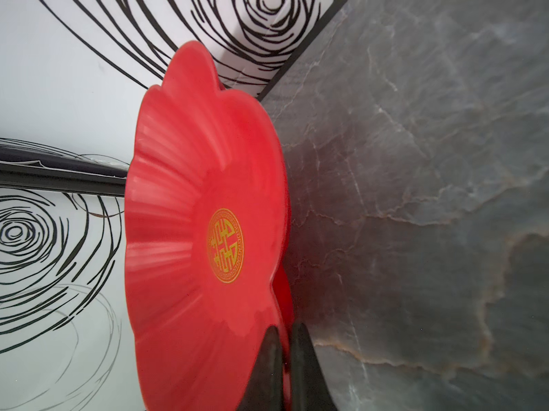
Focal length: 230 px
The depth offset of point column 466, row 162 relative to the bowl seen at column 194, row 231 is -6 inches.
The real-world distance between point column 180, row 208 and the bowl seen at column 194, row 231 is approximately 1 inch.
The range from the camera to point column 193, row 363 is 8 inches.
